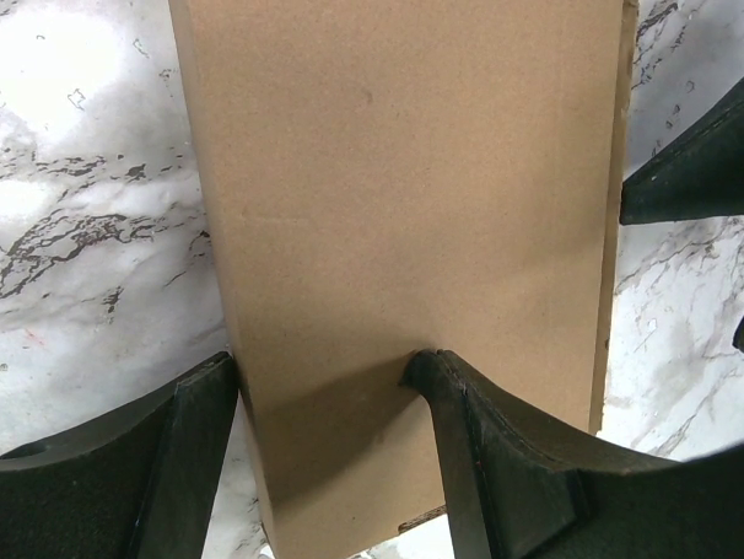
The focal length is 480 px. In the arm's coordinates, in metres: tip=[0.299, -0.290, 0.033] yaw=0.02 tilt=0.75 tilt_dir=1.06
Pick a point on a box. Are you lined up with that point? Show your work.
Box: at (413, 183)
Going straight down, the gripper lands at: (332, 361)
Gap right in the picture ≈ 0.017 m
Gap up in the picture ≈ 0.053 m
Picture right, in the arm's axes = (cos(yaw), sin(yaw)) = (cos(0.02), sin(0.02)) = (1.000, 0.020)
Picture up, in the arm's axes = (-sin(yaw), cos(yaw)) = (-0.020, 1.000)
Move = gap right * picture right + gap up * picture up = 0.017 * (1.000, 0.020) + 0.053 * (-0.020, 1.000) = (0.016, 0.053) m
New position = tip + move = (0.299, -0.290) + (0.016, 0.053) = (0.315, -0.237) m
Distance to move = sqrt(0.016^2 + 0.053^2) = 0.055 m
Lined up (within 0.02 m)? 0.055 >= 0.02, so no
